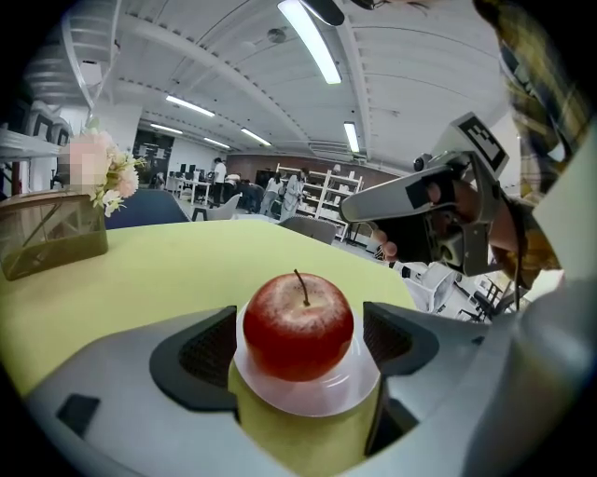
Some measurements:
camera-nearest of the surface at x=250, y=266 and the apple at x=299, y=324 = the apple at x=299, y=324
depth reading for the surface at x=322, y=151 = 4.05 m
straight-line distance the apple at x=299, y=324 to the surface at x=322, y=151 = 4.91 m
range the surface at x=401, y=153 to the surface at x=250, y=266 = 4.50 m
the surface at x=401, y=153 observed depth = 2.95 m
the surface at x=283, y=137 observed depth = 4.21 m
